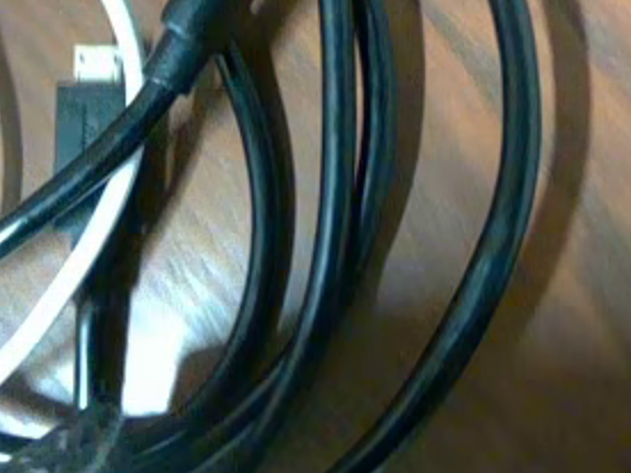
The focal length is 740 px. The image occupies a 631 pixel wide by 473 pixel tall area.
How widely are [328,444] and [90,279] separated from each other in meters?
0.040

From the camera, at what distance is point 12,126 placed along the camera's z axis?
115 millimetres

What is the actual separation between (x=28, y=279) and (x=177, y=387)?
0.091ft

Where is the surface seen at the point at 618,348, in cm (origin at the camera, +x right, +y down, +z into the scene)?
(4.0, 1.5, 9.6)

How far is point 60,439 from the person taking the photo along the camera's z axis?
8.5 cm

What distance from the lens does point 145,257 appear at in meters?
0.110

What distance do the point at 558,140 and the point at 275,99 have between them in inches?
1.59

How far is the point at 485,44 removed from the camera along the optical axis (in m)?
0.101

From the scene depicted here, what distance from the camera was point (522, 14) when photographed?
95 millimetres

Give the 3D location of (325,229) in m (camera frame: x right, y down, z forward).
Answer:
(0.002, -0.001, 0.096)

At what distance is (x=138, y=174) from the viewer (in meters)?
0.111

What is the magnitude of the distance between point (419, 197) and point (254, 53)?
32 mm

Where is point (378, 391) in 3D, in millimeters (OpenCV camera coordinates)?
(9, 21, 102)

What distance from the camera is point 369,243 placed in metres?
0.100

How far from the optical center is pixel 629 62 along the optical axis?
97 mm

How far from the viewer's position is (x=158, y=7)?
0.363 feet

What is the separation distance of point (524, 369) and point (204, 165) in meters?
0.053

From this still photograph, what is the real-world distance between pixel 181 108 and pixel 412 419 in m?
0.055
